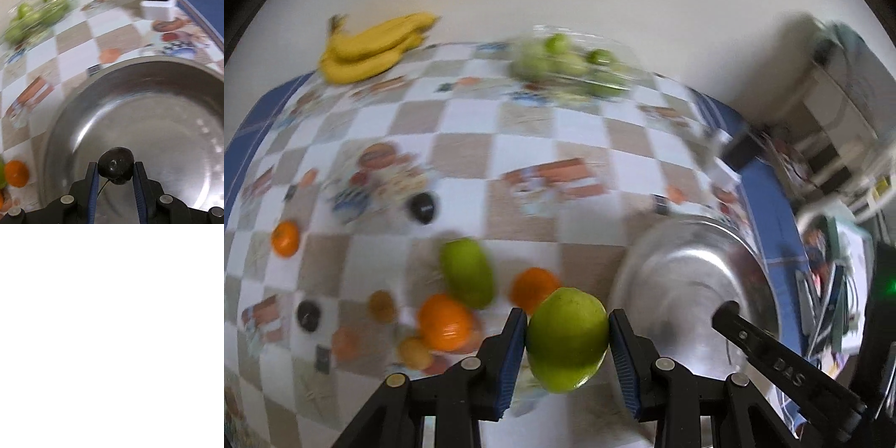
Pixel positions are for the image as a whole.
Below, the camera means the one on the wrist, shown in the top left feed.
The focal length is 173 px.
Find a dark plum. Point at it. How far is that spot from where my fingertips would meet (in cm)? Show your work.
Where the fingertips would meet: pixel (115, 170), depth ~ 12.9 cm
Dark plum: pixel (116, 165), depth ~ 11.3 cm
Forward = object depth - fingertip depth = 11.3 - 12.9 = -1.6 cm
Right of the fingertips ~ 0.1 cm
Down from the fingertips ~ -0.8 cm
Total distance = sqrt(forward**2 + right**2 + down**2) = sqrt((-1.6)**2 + 0.1**2 + (-0.8)**2) = 1.8 cm
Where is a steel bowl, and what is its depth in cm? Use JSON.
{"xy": [171, 109], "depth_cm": 17.8}
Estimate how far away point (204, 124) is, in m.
0.162
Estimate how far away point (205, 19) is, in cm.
20.4
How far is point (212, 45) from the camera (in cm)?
18.7
